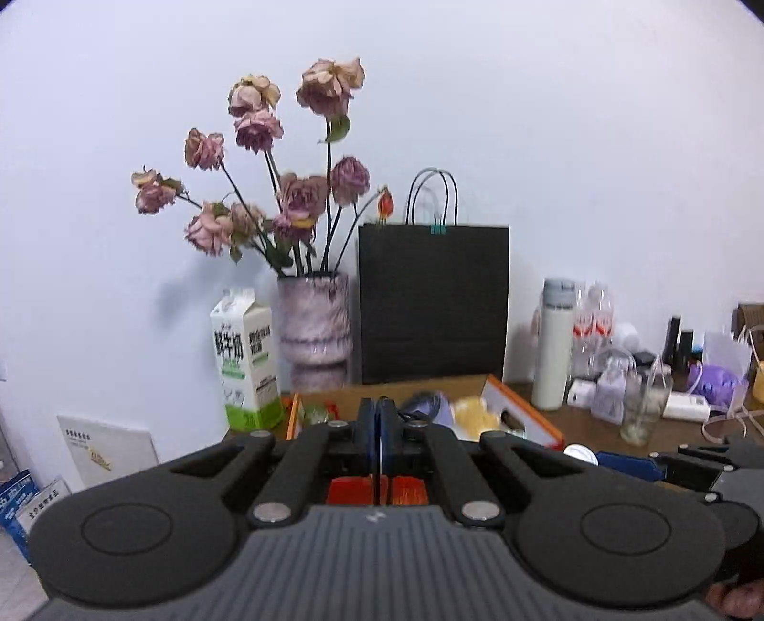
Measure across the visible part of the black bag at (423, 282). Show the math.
True span: about 25.1 cm
Edges: (359, 285), (508, 280)
Span in pixels = sqrt((508 - 359)^2 + (285 - 280)^2) = 149 px
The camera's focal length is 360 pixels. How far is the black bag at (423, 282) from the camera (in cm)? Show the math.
Depth = focal length * true span / span in pixels = 360 * 25.1 / 149 = 60.6 cm
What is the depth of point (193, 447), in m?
0.78
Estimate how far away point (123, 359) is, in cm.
72.2
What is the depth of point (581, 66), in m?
0.57
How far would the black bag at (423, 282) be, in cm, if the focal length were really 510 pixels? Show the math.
Depth = focal length * true span / span in pixels = 510 * 25.1 / 149 = 85.9 cm
